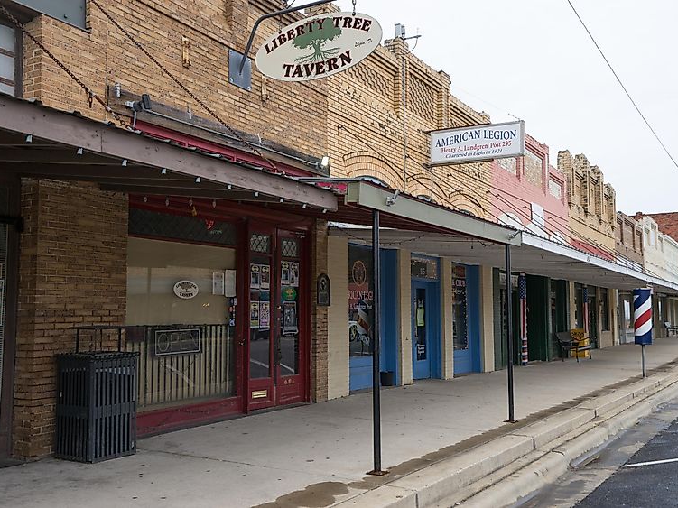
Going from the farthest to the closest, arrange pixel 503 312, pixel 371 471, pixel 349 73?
pixel 503 312 → pixel 349 73 → pixel 371 471

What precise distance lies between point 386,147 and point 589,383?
655 centimetres

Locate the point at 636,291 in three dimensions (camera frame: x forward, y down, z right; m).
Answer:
(16.18, 0.85, 6.67)

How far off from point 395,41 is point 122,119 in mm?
7920

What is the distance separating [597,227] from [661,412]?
17.9 m

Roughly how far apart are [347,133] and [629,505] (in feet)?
25.5

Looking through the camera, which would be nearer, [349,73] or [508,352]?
[508,352]

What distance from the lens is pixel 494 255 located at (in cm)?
1477

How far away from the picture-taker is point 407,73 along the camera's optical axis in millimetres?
14599

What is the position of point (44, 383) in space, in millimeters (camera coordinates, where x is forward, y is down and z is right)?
(7186, 1288, -2915)

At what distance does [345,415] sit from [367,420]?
0.47 meters

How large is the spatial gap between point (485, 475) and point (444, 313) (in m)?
8.40

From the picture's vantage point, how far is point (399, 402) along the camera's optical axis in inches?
454

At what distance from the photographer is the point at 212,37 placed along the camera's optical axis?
9450mm

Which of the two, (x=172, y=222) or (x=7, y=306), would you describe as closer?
(x=7, y=306)

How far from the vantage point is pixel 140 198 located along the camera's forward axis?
8.43 m

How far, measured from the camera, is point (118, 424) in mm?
7361

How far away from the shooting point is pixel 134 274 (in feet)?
28.0

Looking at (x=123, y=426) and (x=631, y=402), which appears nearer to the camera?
(x=123, y=426)

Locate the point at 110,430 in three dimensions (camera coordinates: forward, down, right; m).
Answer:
(7.28, 1.78, -2.29)

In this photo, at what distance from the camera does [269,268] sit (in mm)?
10719

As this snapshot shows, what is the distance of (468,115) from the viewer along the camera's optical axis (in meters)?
17.4

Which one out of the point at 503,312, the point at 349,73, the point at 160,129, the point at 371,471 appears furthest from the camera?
the point at 503,312
